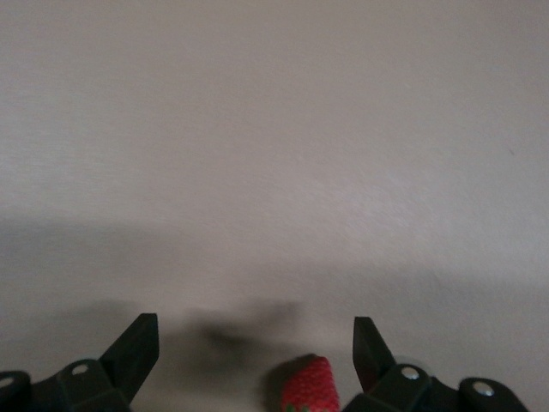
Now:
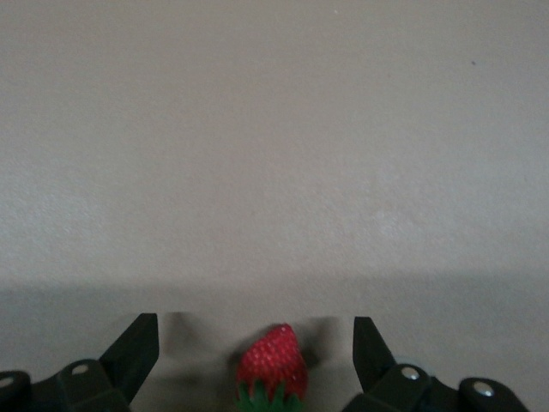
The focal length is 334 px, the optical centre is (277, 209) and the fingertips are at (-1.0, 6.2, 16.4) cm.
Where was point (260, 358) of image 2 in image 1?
[306, 387]
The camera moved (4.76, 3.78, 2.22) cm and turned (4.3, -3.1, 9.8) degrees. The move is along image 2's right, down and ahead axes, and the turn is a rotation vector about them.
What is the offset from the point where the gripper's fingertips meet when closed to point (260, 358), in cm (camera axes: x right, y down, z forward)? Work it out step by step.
Same point in image 1: (306, 387)
Lens distortion: small
With the camera's turn undone = (306, 387) rotated by (-4.3, 3.1, -9.8) degrees = (360, 413)
Disparity in x = 360 - 260 = 100 px
Pixels from centre = 360 - 277 = 83 px
Depth = (focal length · move right - pixels from centre · move ahead) / disparity = (334 · 4.76 - 83 · 2.22) / 100 = (1589.84 - 184.26) / 100 = 1405.58 / 100 = 14.1 cm
Right of the camera = (x - centre x) · depth / focal length = (260 - 277) · 14.1 / 334 = -0.7 cm
Down from the camera = (y - centre y) · depth / focal length = (358 - 209) · 14.1 / 334 = 6.3 cm
Offset = (right, down, depth) - fingertips = (-0.7, 6.3, 14.1) - (-1.0, 6.2, 16.4) = (0.3, 0.1, -2.3) cm
Between the fingers? yes
